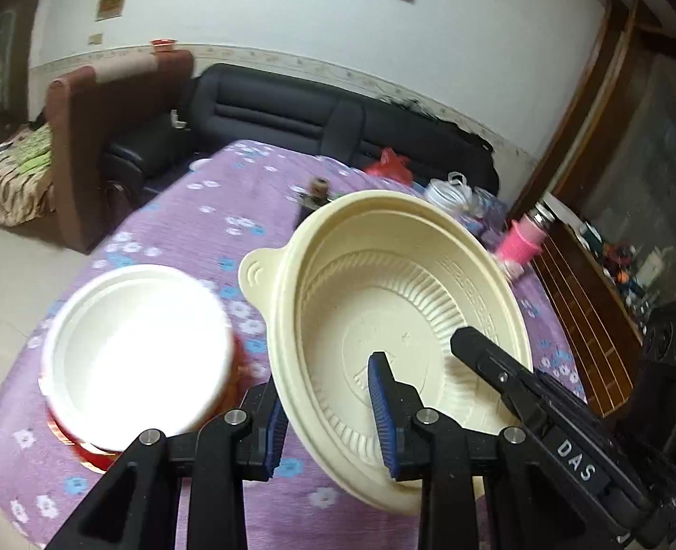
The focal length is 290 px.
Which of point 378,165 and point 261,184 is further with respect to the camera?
point 378,165

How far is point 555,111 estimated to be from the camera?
133.6 centimetres

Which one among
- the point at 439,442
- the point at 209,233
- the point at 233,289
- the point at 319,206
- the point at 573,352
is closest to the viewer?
the point at 439,442

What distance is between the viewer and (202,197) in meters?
0.461

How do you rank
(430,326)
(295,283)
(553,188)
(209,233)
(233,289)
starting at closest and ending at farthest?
(295,283), (430,326), (233,289), (209,233), (553,188)

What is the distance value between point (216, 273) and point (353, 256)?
271 mm

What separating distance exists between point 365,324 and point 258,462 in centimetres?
9.7

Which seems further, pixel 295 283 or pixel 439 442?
pixel 295 283

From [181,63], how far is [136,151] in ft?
2.390

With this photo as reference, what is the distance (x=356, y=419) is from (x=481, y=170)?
1.748 meters

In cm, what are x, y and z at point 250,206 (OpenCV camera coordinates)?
(-15.6, -12.3, 49.2)

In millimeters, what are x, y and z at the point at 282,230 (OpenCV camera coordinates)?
(-91, -73, 472)

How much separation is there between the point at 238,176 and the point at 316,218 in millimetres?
514

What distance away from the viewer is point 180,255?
358mm

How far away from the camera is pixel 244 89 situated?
128.6 centimetres

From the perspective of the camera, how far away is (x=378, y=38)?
125.5cm

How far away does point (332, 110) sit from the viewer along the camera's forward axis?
135.8 cm

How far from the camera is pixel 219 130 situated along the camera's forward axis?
51.86 inches

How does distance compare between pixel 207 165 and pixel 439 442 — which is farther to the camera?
pixel 207 165

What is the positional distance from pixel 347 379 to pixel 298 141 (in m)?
1.479

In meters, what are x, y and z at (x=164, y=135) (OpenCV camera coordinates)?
(-0.865, -0.710, 1.147)

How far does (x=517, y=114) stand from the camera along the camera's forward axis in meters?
1.424

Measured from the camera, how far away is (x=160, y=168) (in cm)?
109.4
